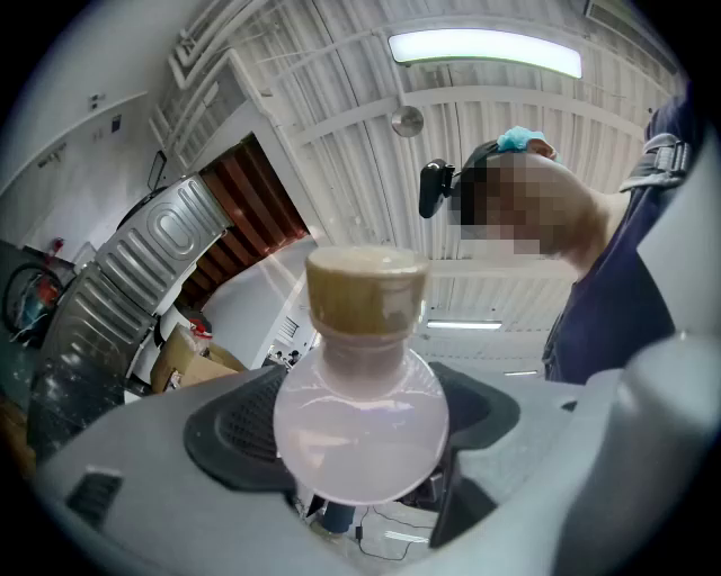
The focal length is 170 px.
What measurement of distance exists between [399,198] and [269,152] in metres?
1.252

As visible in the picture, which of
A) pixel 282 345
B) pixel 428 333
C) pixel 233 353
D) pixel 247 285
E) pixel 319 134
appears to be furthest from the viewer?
pixel 282 345

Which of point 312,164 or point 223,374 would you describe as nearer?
point 223,374

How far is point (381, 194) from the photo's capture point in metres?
1.517

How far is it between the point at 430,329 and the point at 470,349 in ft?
6.363

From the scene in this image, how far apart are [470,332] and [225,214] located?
4.084 metres

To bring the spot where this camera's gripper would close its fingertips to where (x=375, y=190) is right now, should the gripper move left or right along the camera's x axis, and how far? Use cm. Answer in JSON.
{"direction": "right", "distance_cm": 14.8}

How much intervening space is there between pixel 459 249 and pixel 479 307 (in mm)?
1282

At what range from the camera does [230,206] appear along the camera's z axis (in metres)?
1.496

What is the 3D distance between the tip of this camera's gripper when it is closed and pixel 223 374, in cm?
111.3

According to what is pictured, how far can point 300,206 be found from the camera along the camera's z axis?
1.577 meters

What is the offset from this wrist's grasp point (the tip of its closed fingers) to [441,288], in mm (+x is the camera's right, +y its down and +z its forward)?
(1168, -15, 2202)

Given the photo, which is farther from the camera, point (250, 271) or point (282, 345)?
point (282, 345)

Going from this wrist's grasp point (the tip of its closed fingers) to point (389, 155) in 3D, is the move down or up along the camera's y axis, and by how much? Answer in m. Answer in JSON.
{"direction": "up", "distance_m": 1.142}

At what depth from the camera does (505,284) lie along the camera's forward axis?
186.8 cm

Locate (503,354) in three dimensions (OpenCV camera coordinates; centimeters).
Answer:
(389.5, 188.2, 361.7)

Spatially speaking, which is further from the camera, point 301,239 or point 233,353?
point 301,239

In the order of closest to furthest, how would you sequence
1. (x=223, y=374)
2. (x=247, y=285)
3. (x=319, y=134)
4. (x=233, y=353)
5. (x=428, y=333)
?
(x=223, y=374) → (x=319, y=134) → (x=233, y=353) → (x=247, y=285) → (x=428, y=333)

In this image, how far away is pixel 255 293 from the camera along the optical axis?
1.786 metres

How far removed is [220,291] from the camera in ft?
7.011

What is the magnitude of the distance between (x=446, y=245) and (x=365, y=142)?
4.371ft

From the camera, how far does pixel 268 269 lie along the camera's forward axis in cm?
202.0

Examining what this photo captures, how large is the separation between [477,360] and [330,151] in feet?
18.995

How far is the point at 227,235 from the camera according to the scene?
167.5cm

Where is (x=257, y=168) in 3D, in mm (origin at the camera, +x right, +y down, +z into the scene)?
(-998, -1157, 1318)

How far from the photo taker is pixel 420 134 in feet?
3.261

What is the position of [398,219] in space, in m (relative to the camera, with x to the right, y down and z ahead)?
(0.404, -0.691, 1.682)
